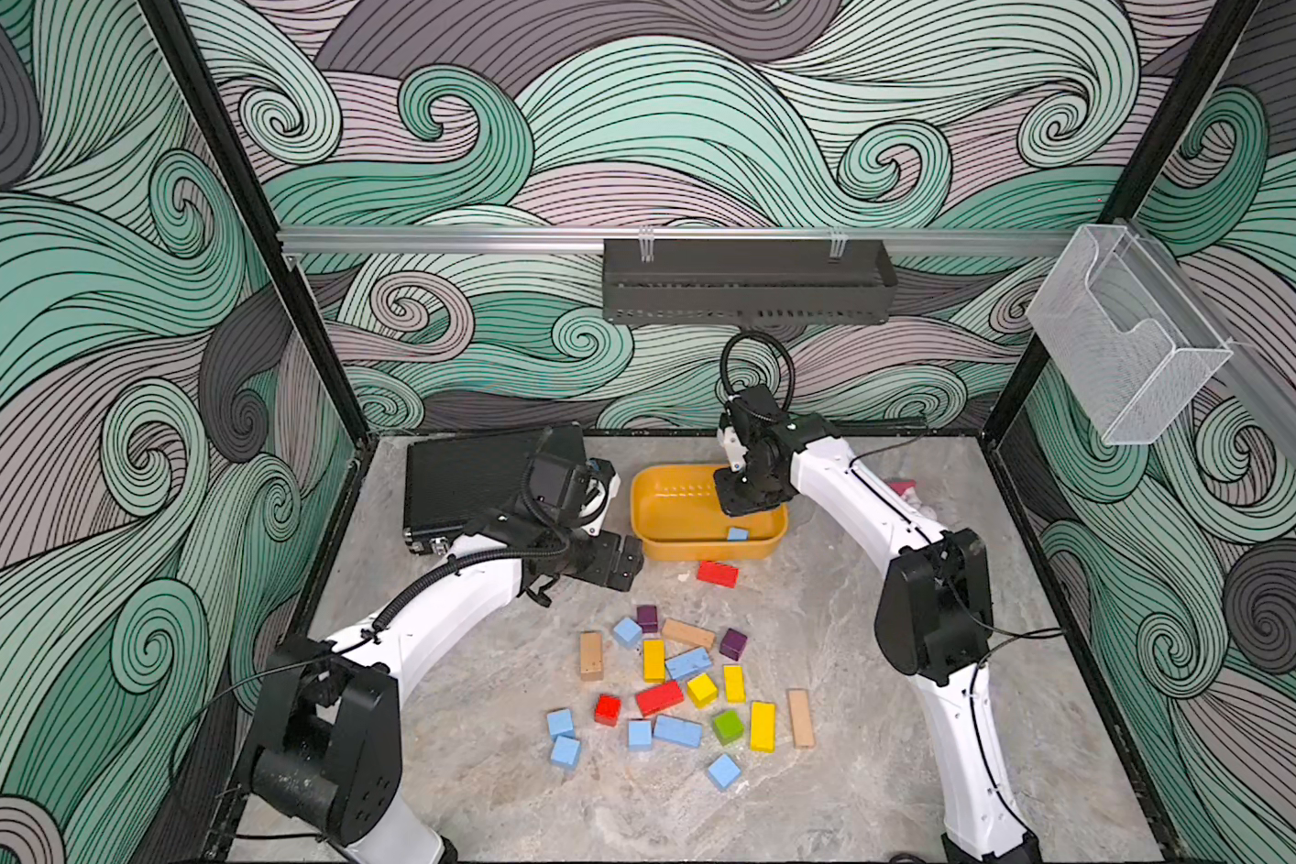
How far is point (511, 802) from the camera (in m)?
0.83
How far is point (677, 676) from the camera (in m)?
0.92
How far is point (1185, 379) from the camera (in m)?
0.78
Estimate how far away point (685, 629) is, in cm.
97.4
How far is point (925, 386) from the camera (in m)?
1.22
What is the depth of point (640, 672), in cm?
93.5
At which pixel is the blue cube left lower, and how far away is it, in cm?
(565, 751), 84.0 cm
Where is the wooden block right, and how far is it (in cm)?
(802, 709), 89.1 cm
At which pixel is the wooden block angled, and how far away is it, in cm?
(672, 628), 97.6 cm
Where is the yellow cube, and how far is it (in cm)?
(704, 692), 89.6 cm
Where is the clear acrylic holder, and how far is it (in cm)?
(1125, 333), 79.9 cm
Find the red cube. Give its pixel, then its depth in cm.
(607, 709), 88.3 cm
